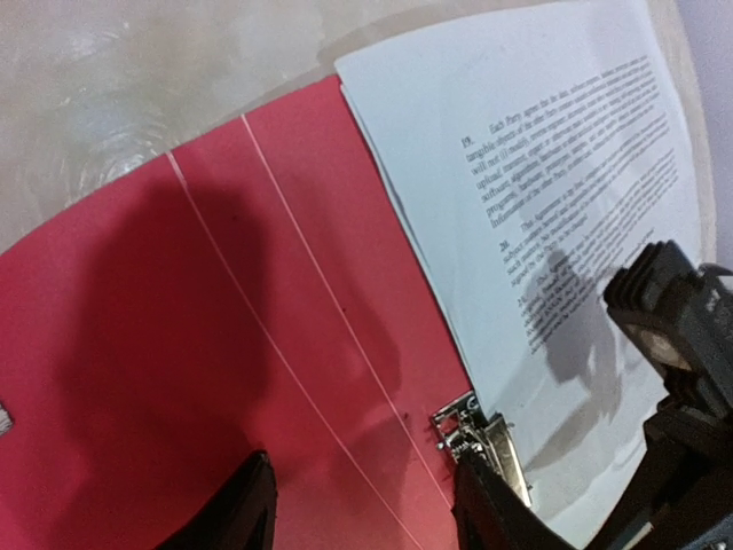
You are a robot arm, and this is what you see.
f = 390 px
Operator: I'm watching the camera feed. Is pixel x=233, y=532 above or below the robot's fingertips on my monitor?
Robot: Below.
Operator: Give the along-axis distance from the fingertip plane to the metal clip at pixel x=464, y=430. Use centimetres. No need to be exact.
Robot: 3 centimetres.
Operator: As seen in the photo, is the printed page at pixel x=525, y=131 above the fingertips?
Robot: Yes.
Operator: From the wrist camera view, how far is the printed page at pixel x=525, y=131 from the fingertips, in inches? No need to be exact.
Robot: 5 inches.
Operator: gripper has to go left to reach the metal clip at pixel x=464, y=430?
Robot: No.
